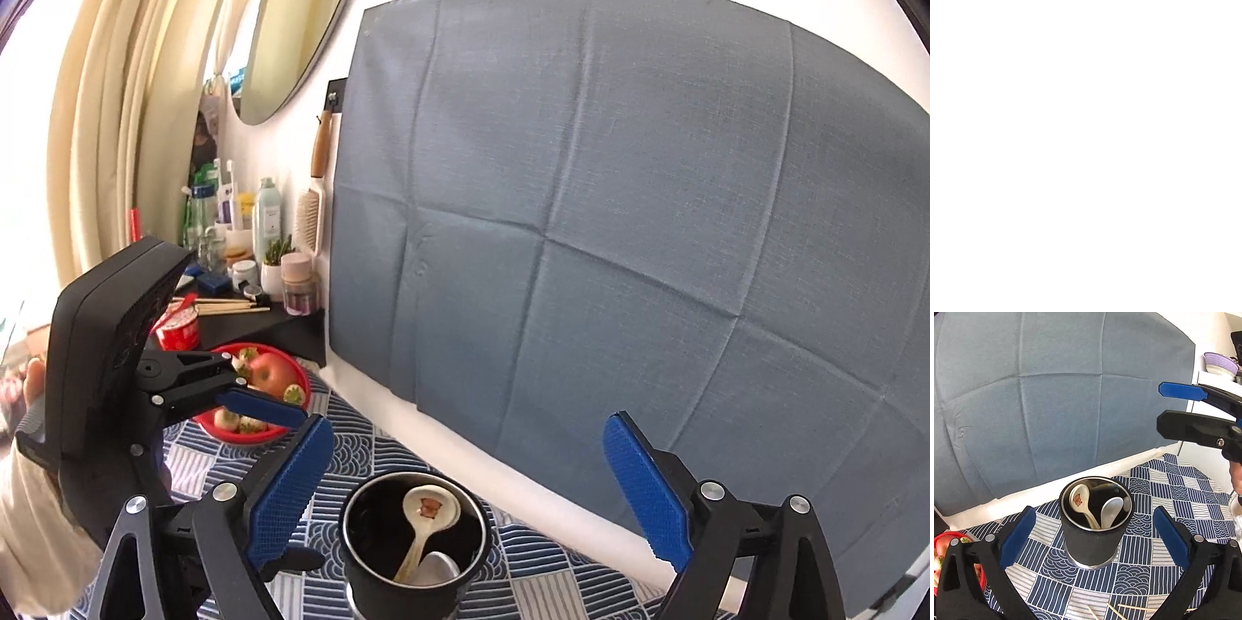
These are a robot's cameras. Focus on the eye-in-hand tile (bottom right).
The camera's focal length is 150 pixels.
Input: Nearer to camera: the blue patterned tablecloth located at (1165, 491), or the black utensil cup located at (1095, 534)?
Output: the black utensil cup
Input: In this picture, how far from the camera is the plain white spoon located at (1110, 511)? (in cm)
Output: 22.4 centimetres
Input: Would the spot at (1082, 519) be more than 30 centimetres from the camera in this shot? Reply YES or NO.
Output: NO
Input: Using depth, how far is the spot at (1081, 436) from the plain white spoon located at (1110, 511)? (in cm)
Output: 24.7 centimetres
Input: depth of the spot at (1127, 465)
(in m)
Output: 0.543 metres
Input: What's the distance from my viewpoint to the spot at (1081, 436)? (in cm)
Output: 40.8 centimetres
